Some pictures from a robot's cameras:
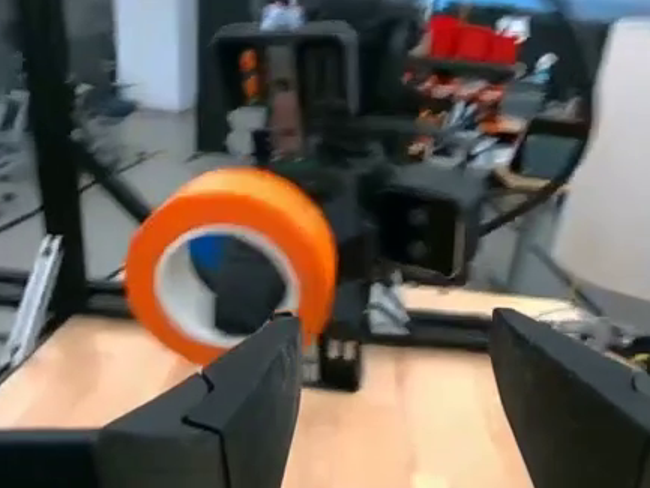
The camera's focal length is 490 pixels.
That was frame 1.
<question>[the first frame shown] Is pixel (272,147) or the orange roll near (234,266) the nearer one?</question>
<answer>orange roll near (234,266)</answer>
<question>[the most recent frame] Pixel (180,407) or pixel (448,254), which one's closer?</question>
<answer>pixel (180,407)</answer>
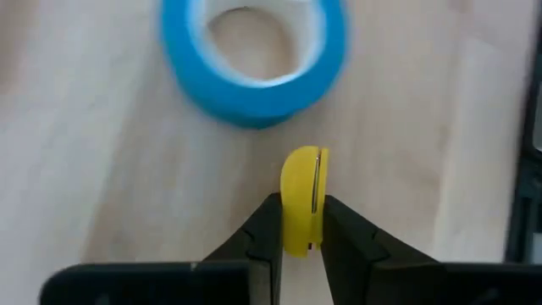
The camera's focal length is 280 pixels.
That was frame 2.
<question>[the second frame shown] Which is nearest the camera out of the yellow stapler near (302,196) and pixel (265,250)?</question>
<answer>pixel (265,250)</answer>
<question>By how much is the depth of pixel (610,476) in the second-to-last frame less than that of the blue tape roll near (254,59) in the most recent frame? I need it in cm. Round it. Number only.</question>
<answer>4</answer>
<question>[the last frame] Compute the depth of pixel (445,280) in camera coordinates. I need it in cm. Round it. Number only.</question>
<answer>4</answer>
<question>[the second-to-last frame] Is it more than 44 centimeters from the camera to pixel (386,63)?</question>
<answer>no</answer>
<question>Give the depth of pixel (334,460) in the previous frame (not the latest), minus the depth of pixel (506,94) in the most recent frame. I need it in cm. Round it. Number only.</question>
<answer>33</answer>
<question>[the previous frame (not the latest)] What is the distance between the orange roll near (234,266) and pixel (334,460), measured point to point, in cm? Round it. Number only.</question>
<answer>35</answer>
